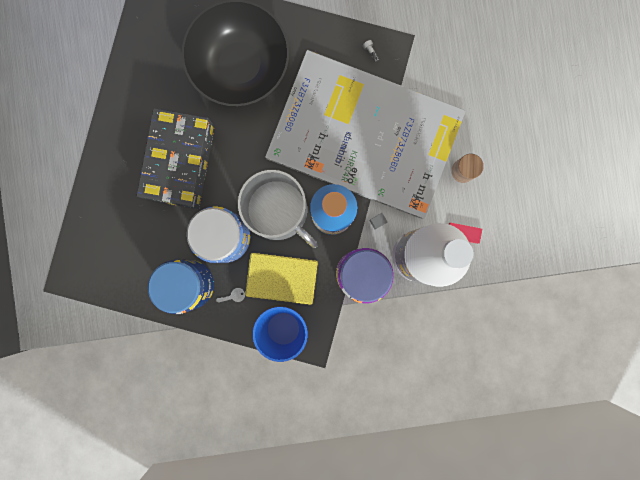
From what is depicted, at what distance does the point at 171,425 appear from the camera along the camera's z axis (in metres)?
1.642

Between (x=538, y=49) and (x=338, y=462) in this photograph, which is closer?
(x=538, y=49)

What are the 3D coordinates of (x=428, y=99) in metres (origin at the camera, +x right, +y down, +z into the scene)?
(0.157, -0.204, 0.998)

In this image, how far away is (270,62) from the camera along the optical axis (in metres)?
1.006

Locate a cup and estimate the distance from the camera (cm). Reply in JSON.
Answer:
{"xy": [280, 334], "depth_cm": 100.0}

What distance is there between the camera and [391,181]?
39.14 inches

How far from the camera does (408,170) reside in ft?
3.263

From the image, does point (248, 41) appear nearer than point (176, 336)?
Yes

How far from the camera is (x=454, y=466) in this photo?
130.8 centimetres

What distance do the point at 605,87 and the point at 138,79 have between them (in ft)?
2.265

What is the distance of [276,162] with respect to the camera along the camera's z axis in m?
1.011

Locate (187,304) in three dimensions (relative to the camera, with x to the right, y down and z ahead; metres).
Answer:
(-0.172, 0.084, 0.890)

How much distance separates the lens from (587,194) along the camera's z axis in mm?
1011

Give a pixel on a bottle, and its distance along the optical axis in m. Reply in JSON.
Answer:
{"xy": [433, 255], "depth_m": 0.771}

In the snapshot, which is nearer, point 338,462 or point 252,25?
point 252,25

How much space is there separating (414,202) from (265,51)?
31.1 centimetres

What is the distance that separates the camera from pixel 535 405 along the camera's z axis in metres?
1.641

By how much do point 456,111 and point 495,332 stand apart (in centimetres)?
79.8

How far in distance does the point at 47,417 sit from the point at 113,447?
17.4 cm
